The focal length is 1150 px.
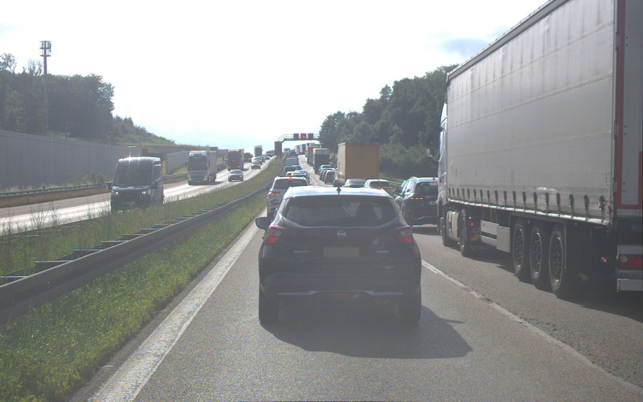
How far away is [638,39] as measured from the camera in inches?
483

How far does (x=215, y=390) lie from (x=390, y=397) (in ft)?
4.34

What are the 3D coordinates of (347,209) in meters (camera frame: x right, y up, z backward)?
(0.29, -0.13, -11.85)

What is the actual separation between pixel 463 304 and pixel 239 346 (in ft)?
15.3

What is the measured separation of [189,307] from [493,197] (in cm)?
857

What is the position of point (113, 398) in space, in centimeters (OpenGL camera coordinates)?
(-145, -141, -810)

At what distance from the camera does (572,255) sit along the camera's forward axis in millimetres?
15123

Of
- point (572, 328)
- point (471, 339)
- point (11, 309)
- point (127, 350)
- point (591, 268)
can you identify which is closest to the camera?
point (11, 309)

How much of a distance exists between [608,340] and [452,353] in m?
1.91

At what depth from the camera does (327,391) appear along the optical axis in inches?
332

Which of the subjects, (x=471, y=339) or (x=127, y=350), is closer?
(x=127, y=350)

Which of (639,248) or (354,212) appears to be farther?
(639,248)

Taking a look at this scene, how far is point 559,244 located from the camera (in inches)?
606

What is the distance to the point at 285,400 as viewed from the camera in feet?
26.2

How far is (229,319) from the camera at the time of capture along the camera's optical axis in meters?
12.8

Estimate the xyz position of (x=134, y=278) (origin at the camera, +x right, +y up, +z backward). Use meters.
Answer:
(-2.25, -0.99, -13.98)

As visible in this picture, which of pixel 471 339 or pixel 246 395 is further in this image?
pixel 471 339

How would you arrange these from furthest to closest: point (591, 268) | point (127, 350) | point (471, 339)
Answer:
1. point (591, 268)
2. point (471, 339)
3. point (127, 350)

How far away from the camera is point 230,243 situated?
82.4 ft

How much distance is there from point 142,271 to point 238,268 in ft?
16.2

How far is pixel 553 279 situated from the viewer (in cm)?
1613

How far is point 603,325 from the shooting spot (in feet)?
40.8

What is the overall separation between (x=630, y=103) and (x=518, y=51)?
6783 mm
